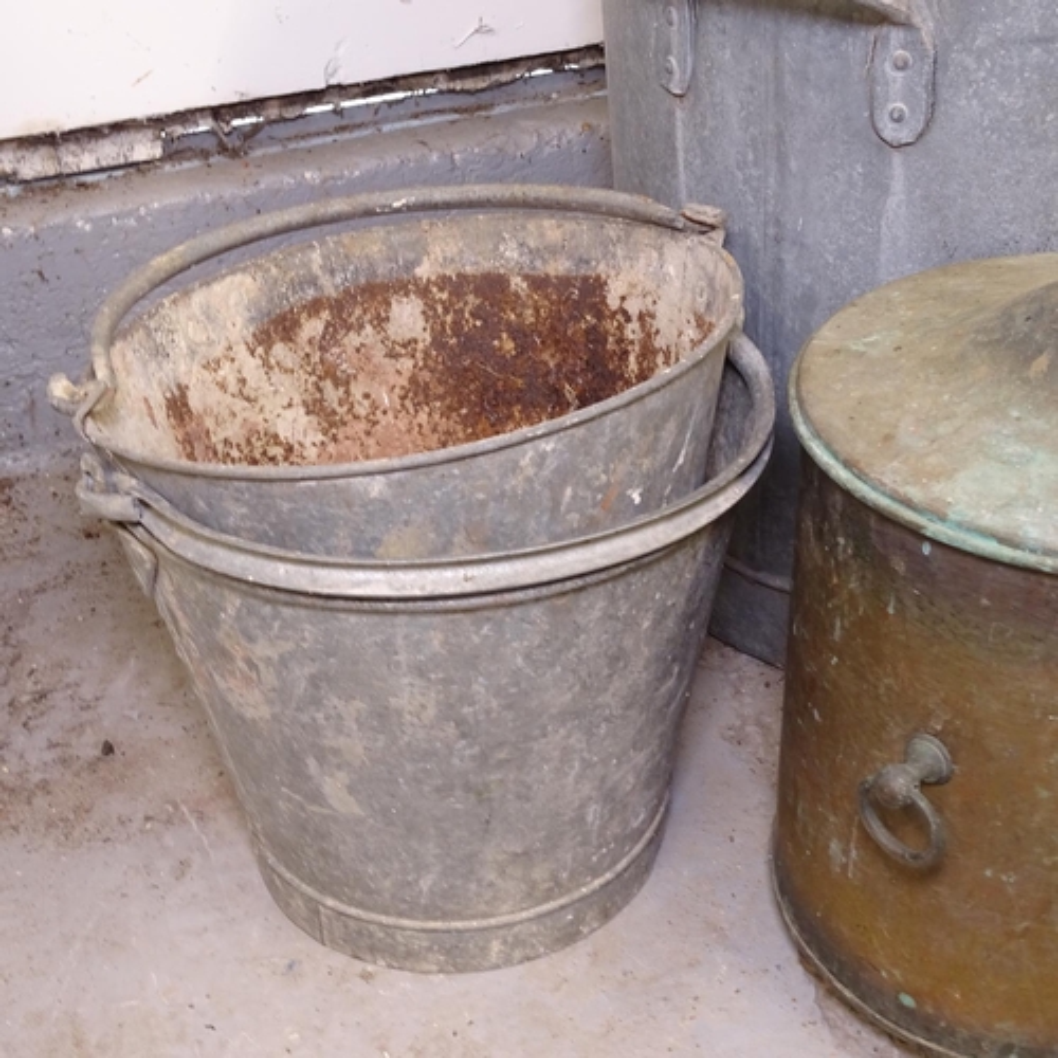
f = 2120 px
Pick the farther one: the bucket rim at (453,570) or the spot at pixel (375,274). the spot at pixel (375,274)
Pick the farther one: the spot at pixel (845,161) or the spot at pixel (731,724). the spot at pixel (731,724)
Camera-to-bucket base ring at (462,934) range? 1093 mm
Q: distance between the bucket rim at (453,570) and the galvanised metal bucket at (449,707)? 87 mm
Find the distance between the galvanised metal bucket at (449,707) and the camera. 979 mm
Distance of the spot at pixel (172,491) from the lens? 973 mm
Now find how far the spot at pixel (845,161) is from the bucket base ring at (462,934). 438 mm
